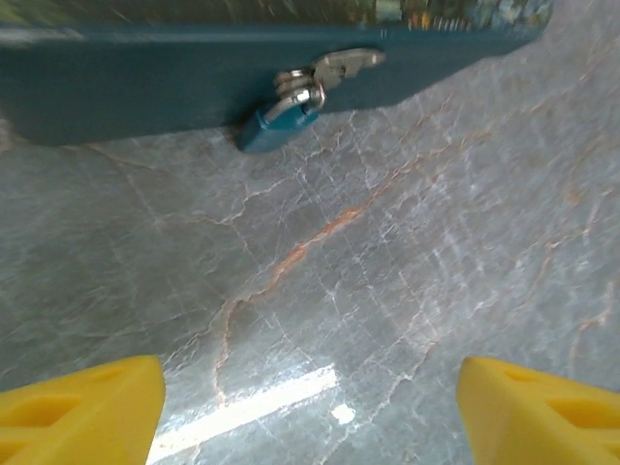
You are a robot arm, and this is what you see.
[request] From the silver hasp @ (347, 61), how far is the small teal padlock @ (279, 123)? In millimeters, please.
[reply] 39
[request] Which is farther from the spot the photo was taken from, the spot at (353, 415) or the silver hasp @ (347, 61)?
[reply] spot at (353, 415)
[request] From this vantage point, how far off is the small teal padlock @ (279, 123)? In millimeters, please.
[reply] 131
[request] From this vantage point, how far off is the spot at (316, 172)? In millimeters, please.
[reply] 169
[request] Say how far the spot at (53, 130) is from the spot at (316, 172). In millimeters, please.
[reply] 98
